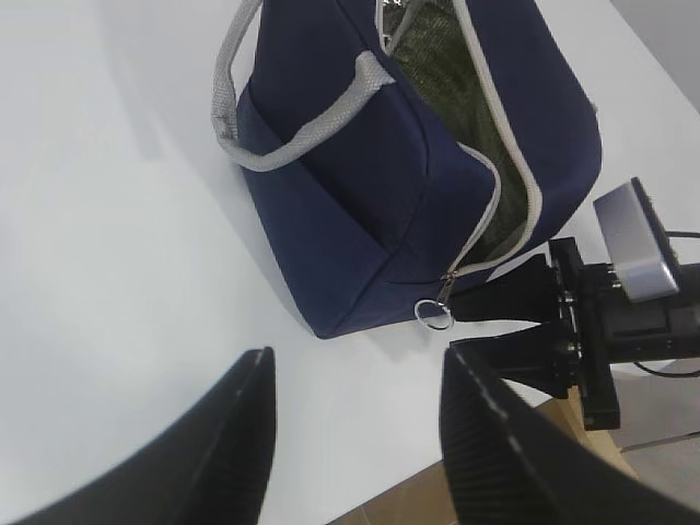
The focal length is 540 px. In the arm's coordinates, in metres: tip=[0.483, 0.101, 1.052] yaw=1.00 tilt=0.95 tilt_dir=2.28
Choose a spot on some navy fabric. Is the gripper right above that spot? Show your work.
Navy fabric: pixel (368, 219)
Going straight down, the gripper lands at: (192, 495)
Offset right in the image ≈ 0.061 m
Offset up in the image ≈ 0.139 m
Image right, in the arm's axes = (cos(yaw), sin(yaw)) = (cos(1.00), sin(1.00)) = (0.540, 0.841)
Image up, in the arm's axes = (-sin(yaw), cos(yaw)) = (-0.841, 0.540)
Move = offset right × image right + offset up × image up = 0.061 × (0.540, 0.841) + 0.139 × (-0.841, 0.540) = (-0.084, 0.126) m
Goal = tip + move = (0.483, 0.101) + (-0.084, 0.126) = (0.399, 0.227) m
Distance to move = √((-0.084)² + 0.126²) = 0.151 m
Lined up (within 0.02 m)? 0.151 ≥ 0.02, so no
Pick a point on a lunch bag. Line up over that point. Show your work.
Lunch bag: pixel (413, 141)
Going straight down, the gripper lands at: (192, 495)
Offset right in the image ≈ 0.057 m
Offset up in the image ≈ 0.143 m
Image right, in the arm's axes = (cos(yaw), sin(yaw)) = (cos(1.00), sin(1.00)) = (0.540, 0.841)
Image up, in the arm's axes = (-sin(yaw), cos(yaw)) = (-0.841, 0.540)
Move = offset right × image right + offset up × image up = 0.057 × (0.540, 0.841) + 0.143 × (-0.841, 0.540) = (-0.089, 0.125) m
Goal = tip + move = (0.483, 0.101) + (-0.089, 0.125) = (0.394, 0.226) m
Distance to move = √((-0.089)² + 0.125²) = 0.153 m
Lined up before moving (within 0.02 m)? 0.153 ≥ 0.02, so no
